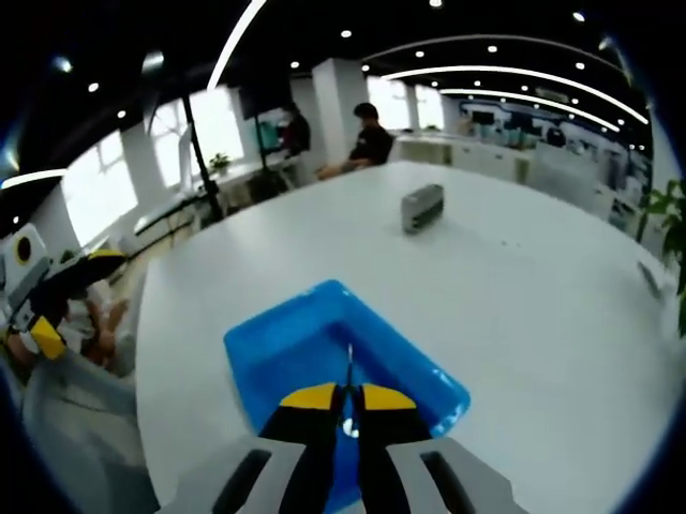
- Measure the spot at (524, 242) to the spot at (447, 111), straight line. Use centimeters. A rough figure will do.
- 680 cm.
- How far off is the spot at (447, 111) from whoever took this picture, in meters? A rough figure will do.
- 4.74 m.
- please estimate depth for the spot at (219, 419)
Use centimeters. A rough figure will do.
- 16 cm.
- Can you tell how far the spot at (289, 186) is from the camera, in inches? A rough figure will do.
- 83 in.
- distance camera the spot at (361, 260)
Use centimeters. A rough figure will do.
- 34 cm.
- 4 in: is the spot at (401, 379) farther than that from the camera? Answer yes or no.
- Yes.
